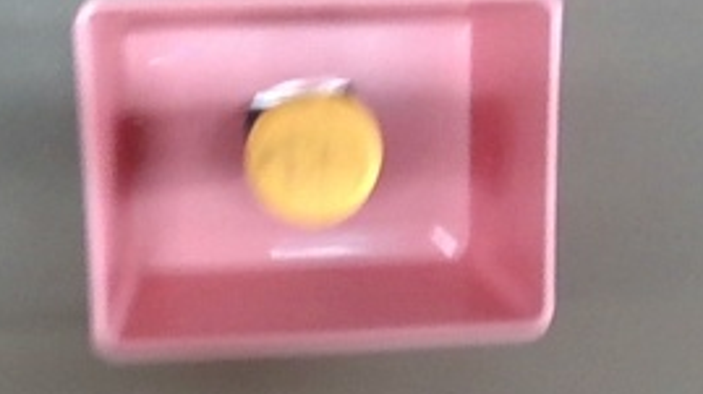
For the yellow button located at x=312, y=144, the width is 3.9 centimeters.
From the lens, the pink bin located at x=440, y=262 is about 38.2 centimeters away.
